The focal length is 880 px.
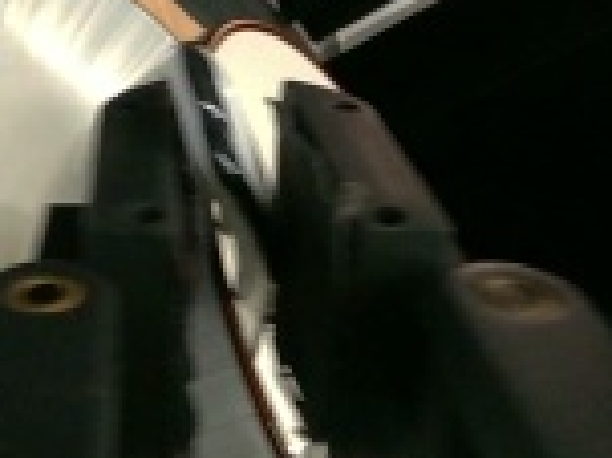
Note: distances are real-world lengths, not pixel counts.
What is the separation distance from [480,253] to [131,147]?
132.4cm

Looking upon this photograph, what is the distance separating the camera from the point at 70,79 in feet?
0.715

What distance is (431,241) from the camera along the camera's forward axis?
82mm

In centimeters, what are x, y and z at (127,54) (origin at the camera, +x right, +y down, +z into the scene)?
(-4.8, -4.7, 23.0)

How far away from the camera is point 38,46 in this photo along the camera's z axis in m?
0.205

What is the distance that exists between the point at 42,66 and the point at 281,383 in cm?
13.9

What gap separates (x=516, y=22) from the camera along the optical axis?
4.732ft

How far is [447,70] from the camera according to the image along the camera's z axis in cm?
147.0

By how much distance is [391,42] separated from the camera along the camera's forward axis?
1533 millimetres

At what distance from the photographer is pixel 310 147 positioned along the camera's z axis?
9.5cm

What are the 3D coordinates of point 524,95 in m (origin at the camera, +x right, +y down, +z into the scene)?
(0.334, -0.212, 1.436)

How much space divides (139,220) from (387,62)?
1.478 metres

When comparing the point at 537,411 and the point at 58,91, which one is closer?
the point at 537,411

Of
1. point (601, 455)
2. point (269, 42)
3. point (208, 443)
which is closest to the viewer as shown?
point (601, 455)

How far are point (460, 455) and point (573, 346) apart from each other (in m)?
0.012

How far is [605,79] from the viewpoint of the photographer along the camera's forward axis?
1.396m

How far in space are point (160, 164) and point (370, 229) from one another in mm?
24

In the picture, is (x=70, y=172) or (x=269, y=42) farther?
(x=70, y=172)

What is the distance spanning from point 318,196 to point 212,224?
0.012 m

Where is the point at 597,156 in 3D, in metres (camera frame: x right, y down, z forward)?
(0.414, -0.111, 1.364)

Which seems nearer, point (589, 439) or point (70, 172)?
point (589, 439)

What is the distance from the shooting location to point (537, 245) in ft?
4.442

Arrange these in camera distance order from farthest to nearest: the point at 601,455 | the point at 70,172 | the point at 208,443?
1. the point at 70,172
2. the point at 208,443
3. the point at 601,455
